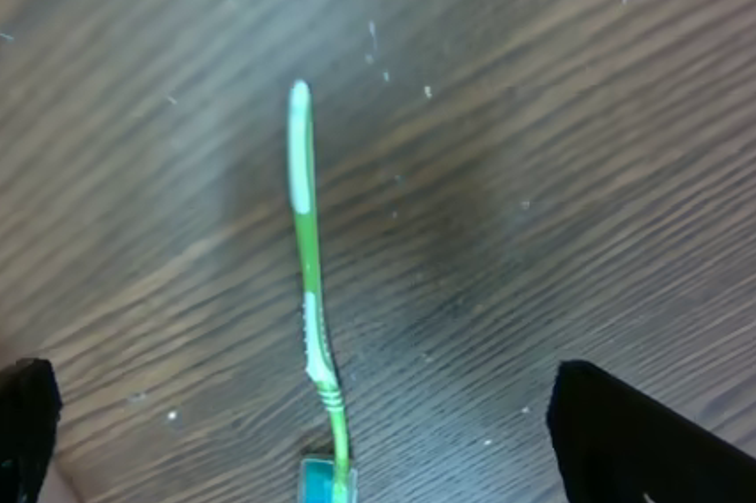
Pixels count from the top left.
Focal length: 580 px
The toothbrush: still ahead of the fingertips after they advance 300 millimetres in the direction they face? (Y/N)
N.
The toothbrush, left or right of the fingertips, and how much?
Laterally, the toothbrush lies away from the gripper tips by 2 millimetres to the right.
